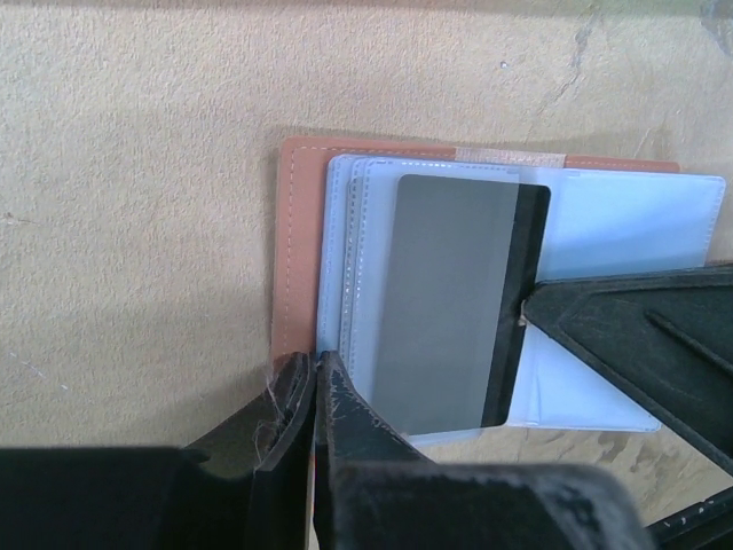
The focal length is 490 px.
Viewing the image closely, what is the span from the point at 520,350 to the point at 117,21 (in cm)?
15.3

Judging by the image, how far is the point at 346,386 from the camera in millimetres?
108

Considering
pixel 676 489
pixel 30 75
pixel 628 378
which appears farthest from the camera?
pixel 676 489

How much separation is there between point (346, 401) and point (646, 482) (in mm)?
232

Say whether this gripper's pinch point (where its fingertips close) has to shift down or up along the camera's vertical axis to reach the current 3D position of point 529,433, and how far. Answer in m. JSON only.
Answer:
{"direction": "down", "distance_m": 0.041}

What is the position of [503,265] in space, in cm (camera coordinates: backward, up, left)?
(-16.1, 0.3, -4.4)

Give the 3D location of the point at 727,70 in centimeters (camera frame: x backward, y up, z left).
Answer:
(-21.8, 8.8, -15.5)

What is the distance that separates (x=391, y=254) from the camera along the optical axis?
14.8 centimetres

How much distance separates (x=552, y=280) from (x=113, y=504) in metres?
0.157

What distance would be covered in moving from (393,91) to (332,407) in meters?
0.099

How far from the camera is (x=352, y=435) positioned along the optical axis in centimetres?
8.2

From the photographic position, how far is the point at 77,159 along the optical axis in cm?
11.6

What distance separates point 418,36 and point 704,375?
13.2 centimetres

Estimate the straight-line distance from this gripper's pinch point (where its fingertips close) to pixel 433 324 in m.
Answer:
0.039

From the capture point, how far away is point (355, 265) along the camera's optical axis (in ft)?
0.479

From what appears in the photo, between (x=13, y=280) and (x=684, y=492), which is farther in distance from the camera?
(x=684, y=492)

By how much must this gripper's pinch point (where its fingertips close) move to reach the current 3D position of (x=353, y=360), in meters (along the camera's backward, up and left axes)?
(-0.006, 0.000, -0.011)

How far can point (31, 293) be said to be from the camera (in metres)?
0.117

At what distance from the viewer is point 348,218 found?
0.466 feet

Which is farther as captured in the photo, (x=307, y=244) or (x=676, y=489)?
(x=676, y=489)

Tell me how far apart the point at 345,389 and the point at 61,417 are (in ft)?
0.262

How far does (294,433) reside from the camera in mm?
84

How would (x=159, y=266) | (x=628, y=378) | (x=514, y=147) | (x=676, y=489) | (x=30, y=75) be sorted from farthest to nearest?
(x=676, y=489) → (x=514, y=147) → (x=628, y=378) → (x=159, y=266) → (x=30, y=75)

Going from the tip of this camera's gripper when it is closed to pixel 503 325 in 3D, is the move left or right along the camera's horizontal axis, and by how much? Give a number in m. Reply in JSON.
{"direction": "right", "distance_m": 0.061}

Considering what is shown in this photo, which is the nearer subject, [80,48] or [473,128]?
[80,48]

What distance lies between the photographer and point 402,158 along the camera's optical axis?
0.143m

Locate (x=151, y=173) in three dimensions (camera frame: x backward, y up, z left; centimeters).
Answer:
(-12.4, 2.6, 5.6)
